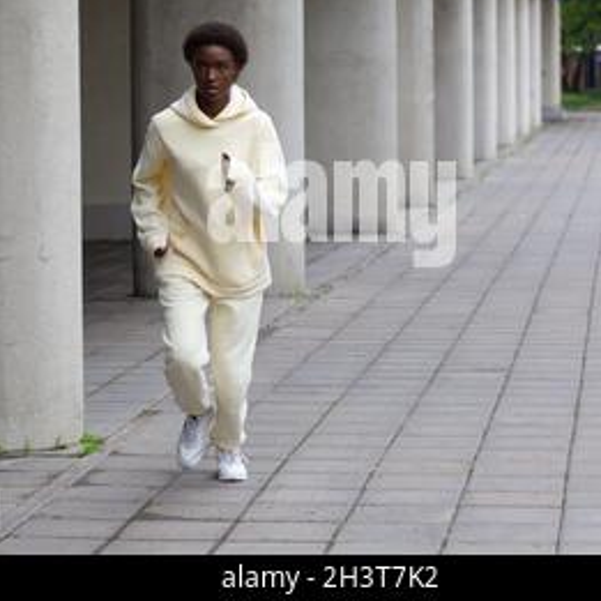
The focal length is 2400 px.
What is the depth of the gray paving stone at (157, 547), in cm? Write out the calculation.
Edges: (105, 547), (211, 547)
Physical size ≈ 35.0 cm
Apparent size = 211 - 105 = 106 px
Distance = focal length · physical size / apparent size = 2400 · 35.0 / 106 = 792.5 cm
